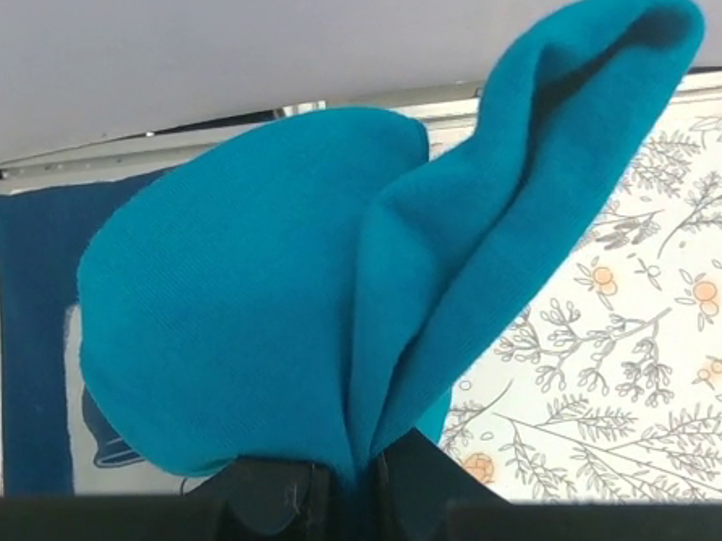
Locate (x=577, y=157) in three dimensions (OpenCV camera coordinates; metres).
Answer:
(0.028, -0.015, 0.084)

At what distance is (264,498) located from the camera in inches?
2.96

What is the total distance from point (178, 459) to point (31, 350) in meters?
0.301

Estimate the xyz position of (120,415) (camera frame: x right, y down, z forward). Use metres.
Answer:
(-0.039, 0.023, 0.101)

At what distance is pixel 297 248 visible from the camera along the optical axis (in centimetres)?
9.8

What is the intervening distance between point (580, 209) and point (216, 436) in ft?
0.203

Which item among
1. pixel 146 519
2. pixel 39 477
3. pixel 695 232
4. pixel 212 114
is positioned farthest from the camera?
pixel 212 114

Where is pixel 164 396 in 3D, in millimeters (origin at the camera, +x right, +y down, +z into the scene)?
(-31, 20, 99)

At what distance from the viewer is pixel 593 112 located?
0.084 meters

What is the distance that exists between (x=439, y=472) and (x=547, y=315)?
0.968 feet

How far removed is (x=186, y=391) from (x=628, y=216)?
0.337 metres

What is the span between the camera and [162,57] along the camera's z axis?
1.154ft

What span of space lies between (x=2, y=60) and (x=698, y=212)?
1.288 feet

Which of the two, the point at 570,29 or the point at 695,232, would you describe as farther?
the point at 695,232

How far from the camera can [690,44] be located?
0.080 meters

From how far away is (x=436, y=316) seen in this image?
8.9 centimetres

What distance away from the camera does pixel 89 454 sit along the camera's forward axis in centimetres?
34.0

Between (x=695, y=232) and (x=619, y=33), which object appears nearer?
(x=619, y=33)

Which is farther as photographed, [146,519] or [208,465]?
[208,465]

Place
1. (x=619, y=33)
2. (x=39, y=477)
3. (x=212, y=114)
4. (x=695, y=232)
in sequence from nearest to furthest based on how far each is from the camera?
(x=619, y=33) → (x=39, y=477) → (x=695, y=232) → (x=212, y=114)

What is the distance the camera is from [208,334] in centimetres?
9.7

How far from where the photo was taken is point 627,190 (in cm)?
37.9
